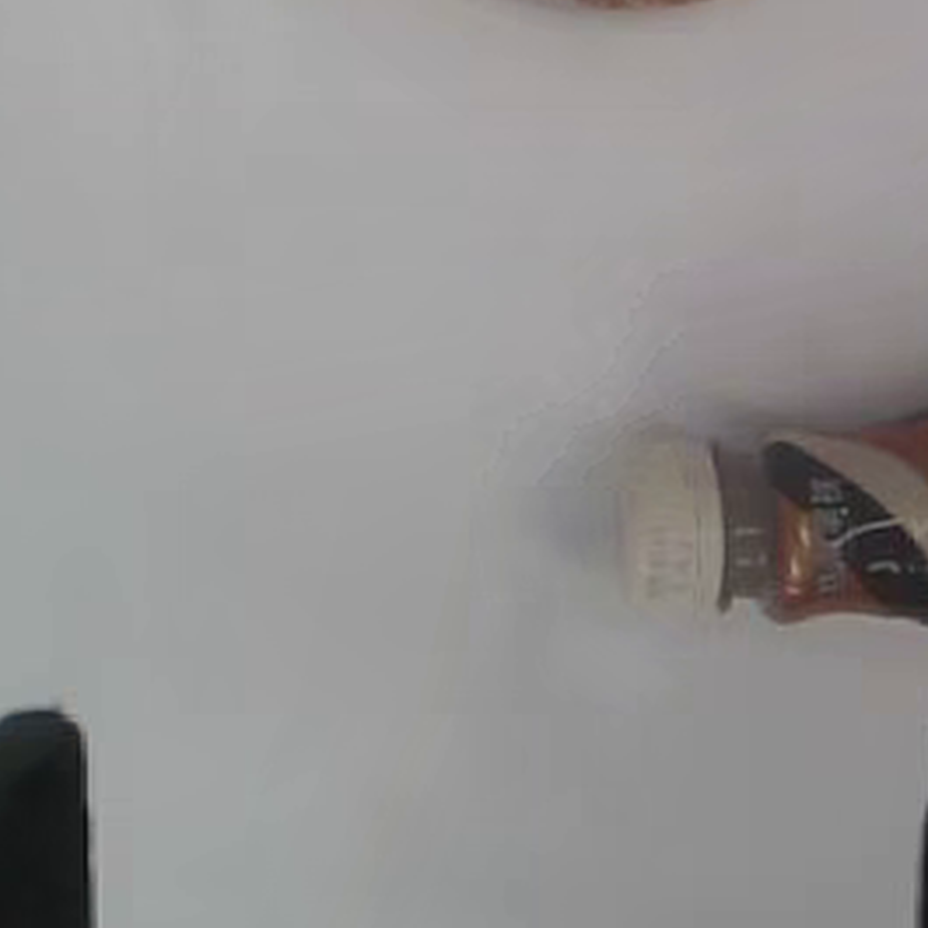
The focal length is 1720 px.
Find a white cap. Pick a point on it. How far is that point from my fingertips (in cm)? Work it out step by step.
Where the fingertips would meet: at (505, 830), depth: about 12.0 cm
White cap: at (674, 506), depth: about 31.9 cm
Forward = object depth - fingertip depth = 31.9 - 12.0 = 19.9 cm
Right of the fingertips: about 3.5 cm
Down from the fingertips: about -0.8 cm
Straight-line distance = sqrt(forward^2 + right^2 + down^2) = sqrt(19.9^2 + 3.5^2 + (-0.8)^2) = 20.2 cm
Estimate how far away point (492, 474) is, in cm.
35.4
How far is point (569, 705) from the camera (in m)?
0.359
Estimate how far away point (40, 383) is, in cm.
34.9
